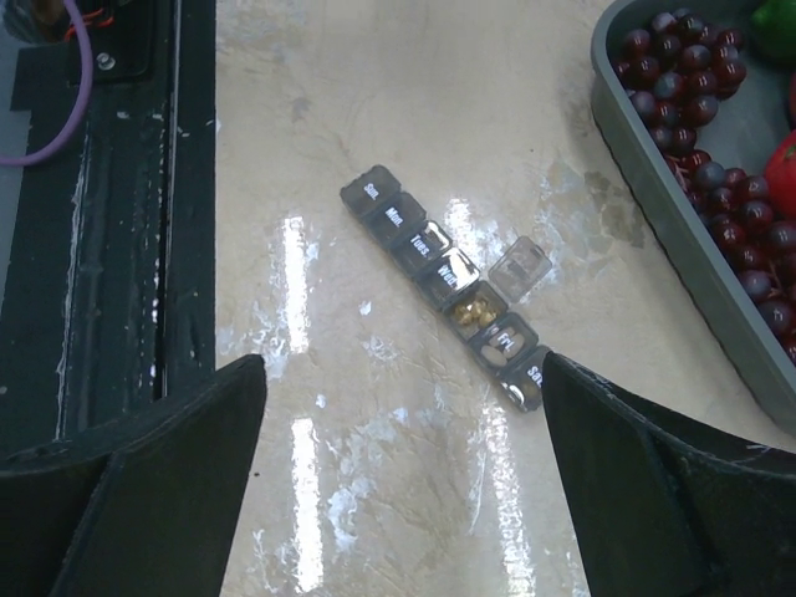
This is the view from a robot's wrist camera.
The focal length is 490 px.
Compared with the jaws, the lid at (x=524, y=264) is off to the right.
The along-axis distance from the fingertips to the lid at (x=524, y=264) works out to 13.3cm.
